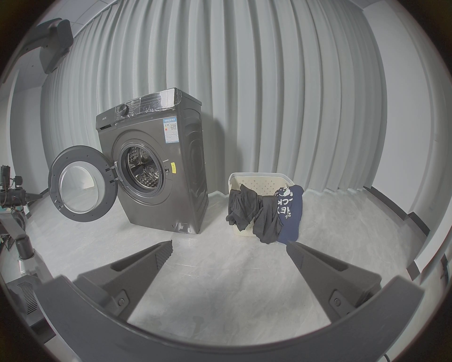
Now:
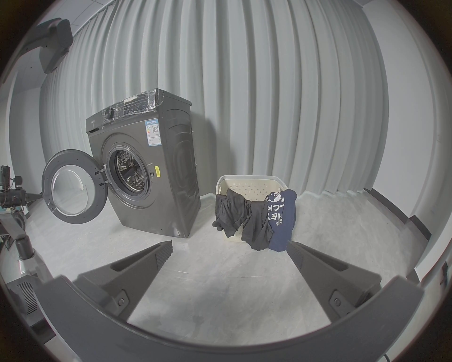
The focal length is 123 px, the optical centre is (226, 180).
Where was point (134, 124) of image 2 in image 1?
[151, 121]
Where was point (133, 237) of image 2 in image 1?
[143, 235]
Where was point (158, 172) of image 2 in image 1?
[174, 168]
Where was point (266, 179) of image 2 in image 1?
[273, 177]
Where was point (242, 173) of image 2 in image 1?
[250, 171]
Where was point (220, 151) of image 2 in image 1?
[228, 150]
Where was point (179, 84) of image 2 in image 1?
[187, 84]
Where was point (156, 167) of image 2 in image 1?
[172, 163]
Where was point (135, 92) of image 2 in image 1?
[146, 91]
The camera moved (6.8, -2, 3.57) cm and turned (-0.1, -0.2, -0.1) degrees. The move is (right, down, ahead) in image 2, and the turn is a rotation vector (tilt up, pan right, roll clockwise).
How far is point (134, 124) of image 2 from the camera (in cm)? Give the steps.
In image 1: (151, 121)
Lens distortion: too large to triangulate
Depth: about 42.9 cm
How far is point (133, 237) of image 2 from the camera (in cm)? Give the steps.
In image 1: (143, 235)
Lens distortion: too large to triangulate
Depth: about 70.5 cm
